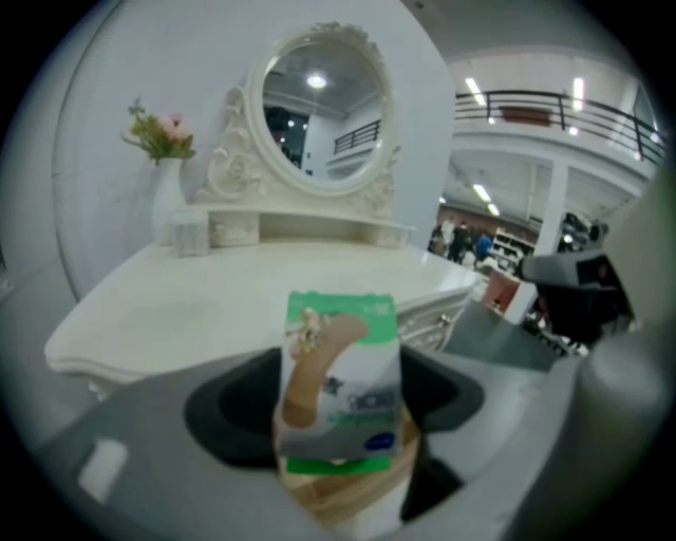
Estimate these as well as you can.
Camera-to-spot at pixel [266, 232] range (mm)?
Looking through the camera, the spot at pixel [266, 232] is about 416 millimeters away.
Camera-to-spot at pixel [326, 397] range (mm)?
Looking through the camera, the spot at pixel [326, 397] is about 68 millimeters away.
Camera-to-spot at pixel [265, 205] range (mm)?
Looking through the camera, the spot at pixel [265, 205] is about 405 millimeters away.
Camera-to-spot at pixel [223, 148] range (mm)?
Looking through the camera, the spot at pixel [223, 148] is about 289 millimeters away.
Camera-to-spot at pixel [227, 187] range (mm)?
Looking through the camera, the spot at pixel [227, 187] is about 335 millimeters away.
Camera-to-spot at pixel [412, 215] range (mm)?
Looking through the camera, the spot at pixel [412, 215] is about 793 millimeters away.
Work out how far the spot at pixel [250, 261] is from the camera's viewpoint. (in mm)
From where the picture was taken, the spot at pixel [250, 261] is about 269 millimeters away.
What's the straight distance from the spot at pixel [223, 148] over to the spot at pixel [250, 261] (mm)?
The distance from the spot at pixel [223, 148] to the spot at pixel [250, 261] is 321 millimeters.
